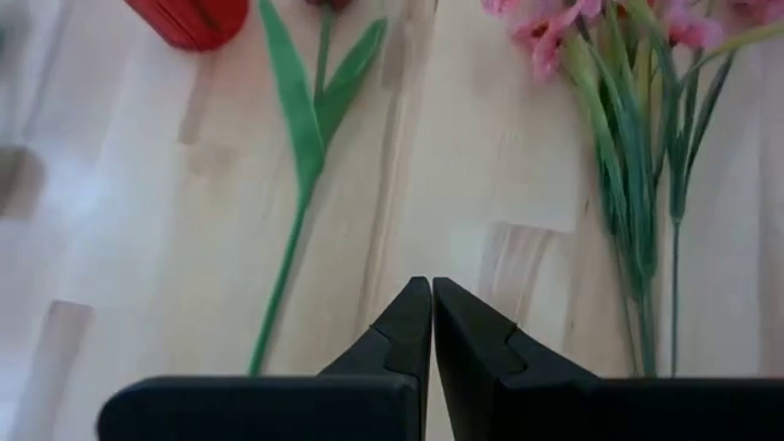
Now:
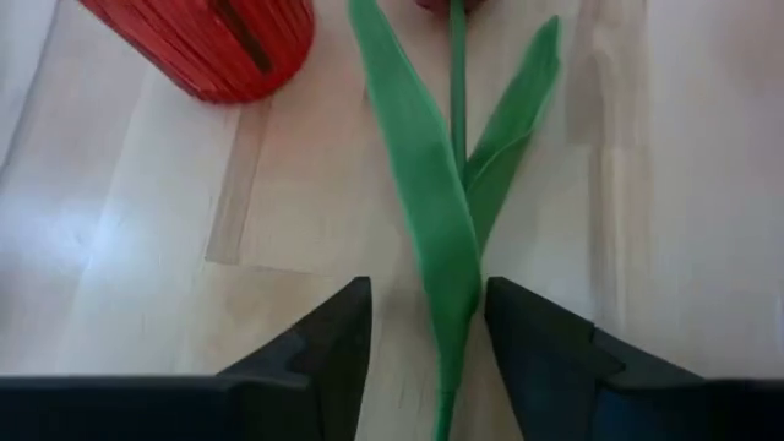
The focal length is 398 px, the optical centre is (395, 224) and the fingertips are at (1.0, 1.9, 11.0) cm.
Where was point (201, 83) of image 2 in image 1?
[175, 36]
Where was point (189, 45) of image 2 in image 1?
[166, 11]
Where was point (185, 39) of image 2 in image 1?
[164, 7]
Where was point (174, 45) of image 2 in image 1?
[158, 10]
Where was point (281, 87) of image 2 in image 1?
[226, 42]
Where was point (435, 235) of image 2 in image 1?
[299, 130]
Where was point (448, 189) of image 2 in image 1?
[307, 107]
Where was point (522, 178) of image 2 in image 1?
[354, 106]
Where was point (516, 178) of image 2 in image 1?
[349, 108]
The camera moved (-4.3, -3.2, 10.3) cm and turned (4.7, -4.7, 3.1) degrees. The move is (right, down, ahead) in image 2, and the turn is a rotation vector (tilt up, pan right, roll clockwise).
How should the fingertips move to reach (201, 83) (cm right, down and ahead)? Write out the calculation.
In image 1: (175, 36)
Lens distortion: small, but the point shifts too little to triangulate reliably
Depth by eye ≈ 12.7 cm
Right of the camera = (x − centre x) × depth ÷ focal length = (201 − 395) × 12.7 ÷ 398 = -6.2 cm
Down from the camera = (y − centre y) × depth ÷ focal length = (83 − 224) × 12.7 ÷ 398 = -4.5 cm
From the fingertips = (right, down, depth) − fingertips = (-6.2, -4.5, 12.7) − (1.0, 1.9, 11.0) = (-7.2, -6.4, 1.7) cm
Would closing now pinch that exact spot? no
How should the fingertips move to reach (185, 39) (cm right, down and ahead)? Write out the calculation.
In image 1: (164, 7)
Lens distortion: small, but the point shifts too little to triangulate reliably
Depth by eye ≈ 10.9 cm
Right of the camera = (x − centre x) × depth ÷ focal length = (185 − 395) × 10.9 ÷ 398 = -5.8 cm
Down from the camera = (y − centre y) × depth ÷ focal length = (39 − 224) × 10.9 ÷ 398 = -5.1 cm
From the fingertips = (right, down, depth) − fingertips = (-5.8, -5.1, 10.9) − (1.0, 1.9, 11.0) = (-6.8, -7.0, -0.1) cm
Would closing now pinch that exact spot? no
